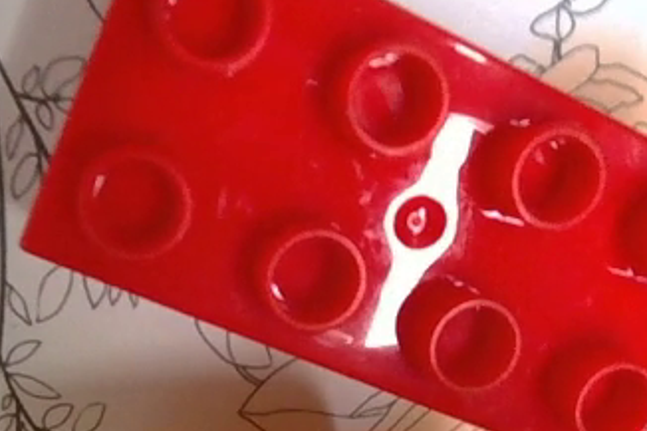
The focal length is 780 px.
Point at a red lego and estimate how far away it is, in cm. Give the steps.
Pixel: (292, 165)
Edges: (331, 368), (463, 40)
Size in the image = sqrt((463 - 331)^2 + (368 - 40)^2) = 354 px
True size ≈ 3.1 cm
Distance from the camera = focal length * true size / size in the image = 780 * 3.1 / 354 = 6.8 cm
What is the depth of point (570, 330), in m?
0.07
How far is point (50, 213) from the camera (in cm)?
6.4
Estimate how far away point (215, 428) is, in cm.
9.2
